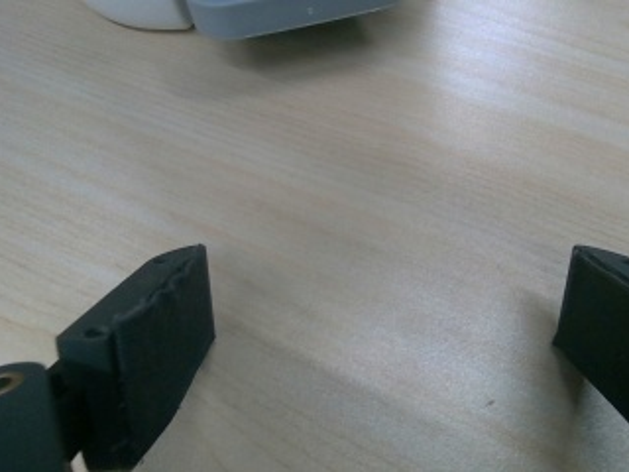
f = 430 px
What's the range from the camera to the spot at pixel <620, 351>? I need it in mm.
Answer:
Roughly 69 millimetres.
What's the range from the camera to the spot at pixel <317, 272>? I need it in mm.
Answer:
Roughly 113 millimetres.
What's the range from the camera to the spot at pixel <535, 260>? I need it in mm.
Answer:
Roughly 110 millimetres.
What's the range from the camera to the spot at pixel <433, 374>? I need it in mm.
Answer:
Roughly 99 millimetres.
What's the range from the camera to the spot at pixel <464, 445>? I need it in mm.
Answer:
Roughly 91 millimetres.
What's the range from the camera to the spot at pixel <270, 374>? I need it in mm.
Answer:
Roughly 102 millimetres.
